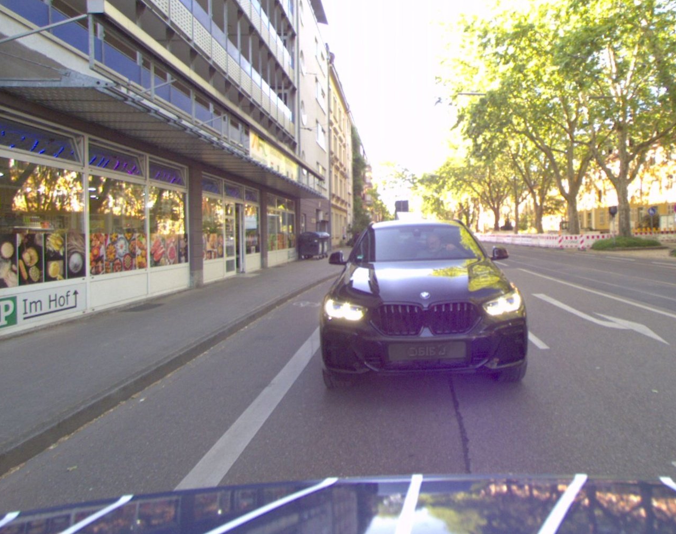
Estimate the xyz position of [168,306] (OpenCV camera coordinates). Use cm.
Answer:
(-332, 77, 1088)

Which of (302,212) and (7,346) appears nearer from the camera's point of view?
(7,346)

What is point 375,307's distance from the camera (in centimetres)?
426

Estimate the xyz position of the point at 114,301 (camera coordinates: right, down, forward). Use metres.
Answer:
(-3.84, 0.58, 9.58)

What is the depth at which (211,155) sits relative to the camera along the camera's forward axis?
34.2 feet

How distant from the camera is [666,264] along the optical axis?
61.6 feet

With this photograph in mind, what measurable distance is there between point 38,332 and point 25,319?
1.02ft

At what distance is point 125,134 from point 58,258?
2213 millimetres

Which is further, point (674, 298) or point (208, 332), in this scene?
point (674, 298)

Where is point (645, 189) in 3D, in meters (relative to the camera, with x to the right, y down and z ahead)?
(34.22, -8.43, 47.86)

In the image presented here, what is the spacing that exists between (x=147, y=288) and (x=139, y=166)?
2479 millimetres

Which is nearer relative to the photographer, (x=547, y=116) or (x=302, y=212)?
(x=302, y=212)

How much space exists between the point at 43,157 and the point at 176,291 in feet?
13.2

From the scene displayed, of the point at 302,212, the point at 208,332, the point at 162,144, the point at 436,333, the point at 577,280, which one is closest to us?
the point at 436,333

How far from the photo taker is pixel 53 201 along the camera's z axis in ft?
84.7

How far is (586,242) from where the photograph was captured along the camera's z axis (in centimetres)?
3514

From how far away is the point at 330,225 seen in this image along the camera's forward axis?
37.0 metres

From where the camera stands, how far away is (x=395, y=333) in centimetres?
434

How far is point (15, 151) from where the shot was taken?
27.7ft

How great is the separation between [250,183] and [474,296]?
13.6 m

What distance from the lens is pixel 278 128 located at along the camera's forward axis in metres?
21.4

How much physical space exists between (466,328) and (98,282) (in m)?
7.15

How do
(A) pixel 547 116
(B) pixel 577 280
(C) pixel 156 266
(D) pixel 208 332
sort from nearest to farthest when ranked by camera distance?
(D) pixel 208 332 < (C) pixel 156 266 < (B) pixel 577 280 < (A) pixel 547 116
